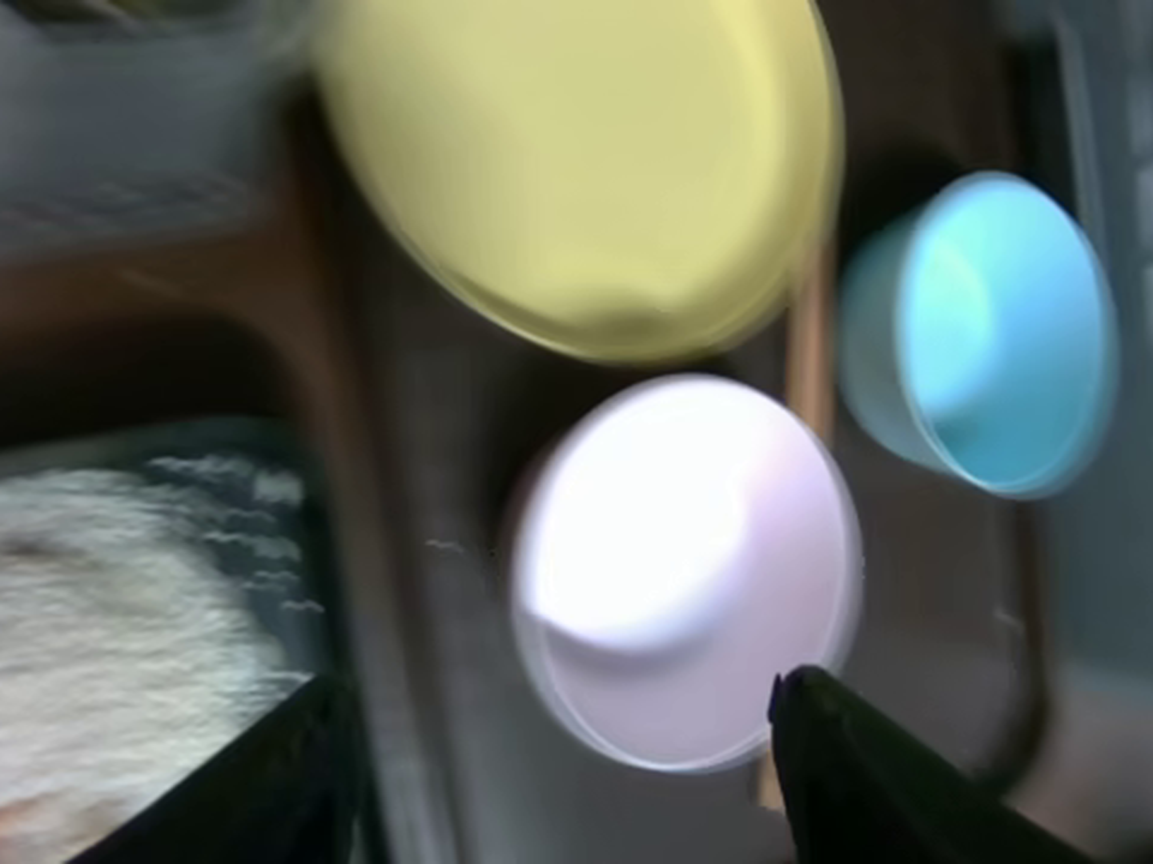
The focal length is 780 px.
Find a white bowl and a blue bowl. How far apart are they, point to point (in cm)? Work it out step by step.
White bowl: at (685, 531), depth ≈ 28.7 cm
Blue bowl: at (978, 351), depth ≈ 34.7 cm
Difference across the image ≈ 15.9 cm
Depth difference = 34.7 - 28.7 = 6.0 cm
Total distance = √(difference across the image² + depth difference²) = √(15.9² + 6.0²) = 17.0 cm
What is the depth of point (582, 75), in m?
0.27
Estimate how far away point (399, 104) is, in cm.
24.2
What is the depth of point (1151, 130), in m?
0.31
